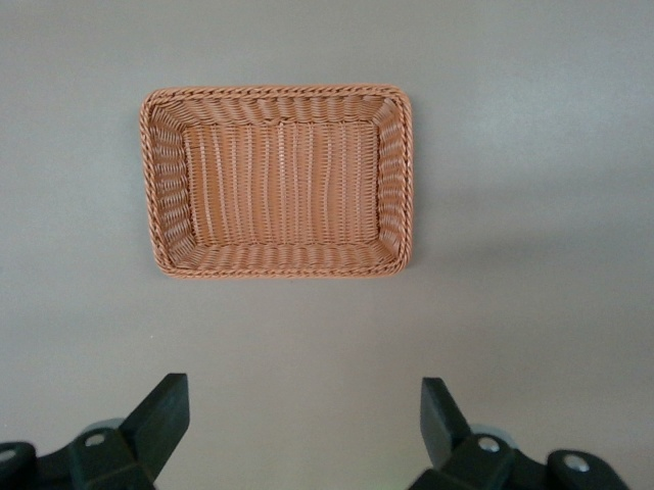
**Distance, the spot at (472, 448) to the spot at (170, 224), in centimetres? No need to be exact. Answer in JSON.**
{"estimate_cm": 52}

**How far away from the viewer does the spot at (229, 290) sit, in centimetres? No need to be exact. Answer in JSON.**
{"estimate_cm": 60}

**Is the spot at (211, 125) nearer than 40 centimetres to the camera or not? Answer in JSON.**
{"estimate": false}

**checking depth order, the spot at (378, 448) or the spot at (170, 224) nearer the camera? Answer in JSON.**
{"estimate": "spot at (170, 224)"}

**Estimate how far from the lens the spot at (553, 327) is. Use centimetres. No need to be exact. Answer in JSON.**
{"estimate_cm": 61}

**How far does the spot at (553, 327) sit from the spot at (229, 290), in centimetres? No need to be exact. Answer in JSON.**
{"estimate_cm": 50}

